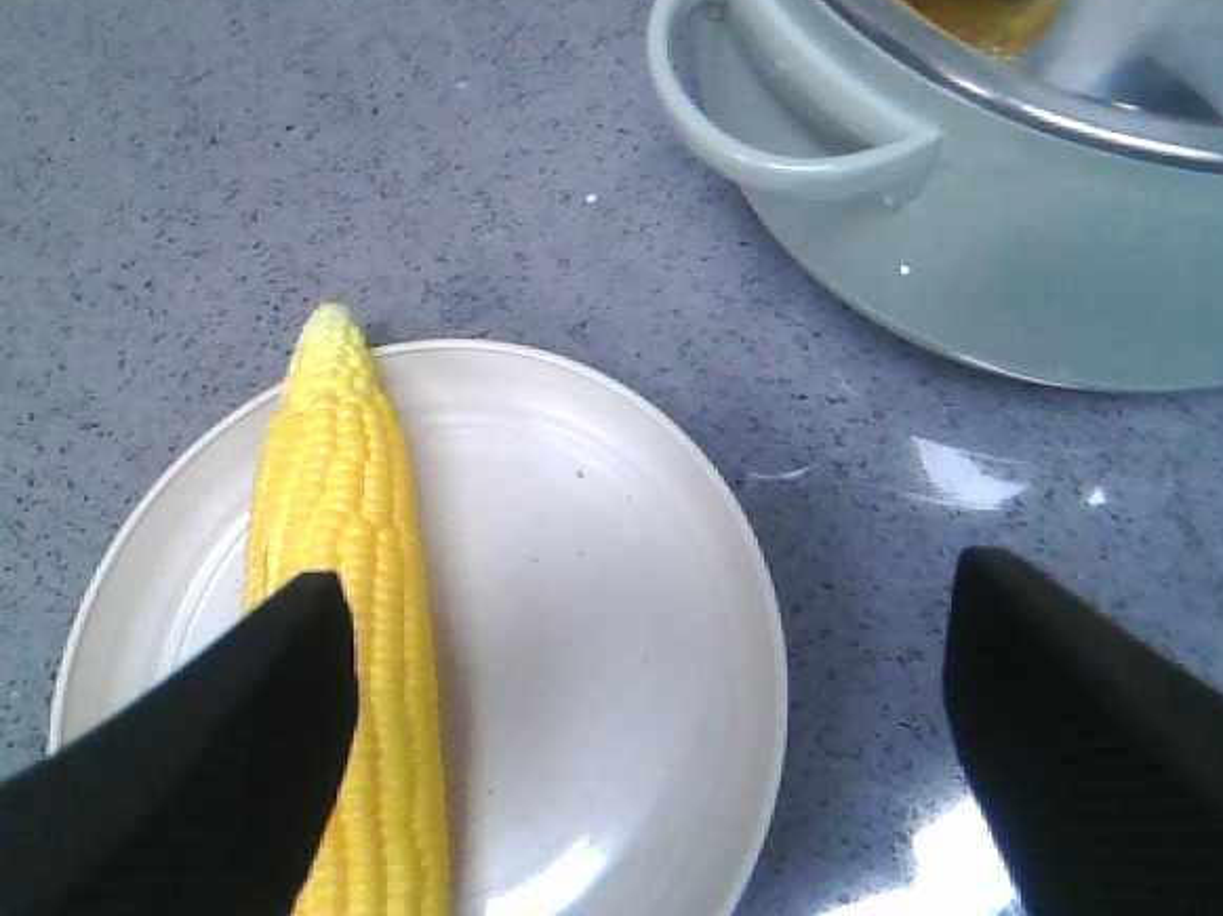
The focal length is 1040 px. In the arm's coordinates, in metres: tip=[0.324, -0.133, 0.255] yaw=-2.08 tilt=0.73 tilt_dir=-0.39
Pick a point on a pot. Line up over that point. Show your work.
Pot: at (1040, 226)
Going straight down, the gripper lands at: (698, 700)
Error right in the image ≈ 0.079 m
Error up in the image ≈ 0.094 m
Image right, in the arm's axes = (cos(yaw), sin(yaw)) = (cos(-2.08), sin(-2.08)) = (-0.487, -0.873)
Image up, in the arm's axes = (-sin(yaw), cos(yaw)) = (0.873, -0.487)
Move = error right × image right + error up × image up = 0.079 × (-0.487, -0.873) + 0.094 × (0.873, -0.487) = (0.044, -0.115) m
Target = tip + move = (0.324, -0.133) + (0.044, -0.115) = (0.368, -0.248) m
Length of the move = √(0.044² + (-0.115)²) = 0.123 m
Lined up before the move (within 0.02 m)? 0.123 ≥ 0.02, so no
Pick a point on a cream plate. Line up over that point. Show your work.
Cream plate: at (611, 622)
Going straight down, the gripper lands at: (698, 700)
Error right in the image ≈ -0.025 m
Error up in the image ≈ 0.022 m
Image right, in the arm's axes = (cos(yaw), sin(yaw)) = (cos(-2.08), sin(-2.08)) = (-0.487, -0.873)
Image up, in the arm's axes = (-sin(yaw), cos(yaw)) = (0.873, -0.487)
Move = error right × image right + error up × image up = -0.025 × (-0.487, -0.873) + 0.022 × (0.873, -0.487) = (0.031, 0.011) m
Target = tip + move = (0.324, -0.133) + (0.031, 0.011) = (0.355, -0.122) m
Length of the move = √(0.031² + 0.011²) = 0.033 m
Lined up before the move (within 0.02 m)? 0.033 ≥ 0.02, so no
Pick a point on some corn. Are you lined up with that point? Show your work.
Corn: at (333, 500)
Going straight down, the gripper lands at: (698, 700)
Error right in the image ≈ -0.094 m
Error up in the image ≈ 0.049 m
Image right, in the arm's axes = (cos(yaw), sin(yaw)) = (cos(-2.08), sin(-2.08)) = (-0.487, -0.873)
Image up, in the arm's axes = (-sin(yaw), cos(yaw)) = (0.873, -0.487)
Move = error right × image right + error up × image up = -0.094 × (-0.487, -0.873) + 0.049 × (0.873, -0.487) = (0.089, 0.058) m
Target = tip + move = (0.324, -0.133) + (0.089, 0.058) = (0.413, -0.075) m
Length of the move = √(0.089² + 0.058²) = 0.106 m
Lined up (within 0.02 m)? 0.106 ≥ 0.02, so no
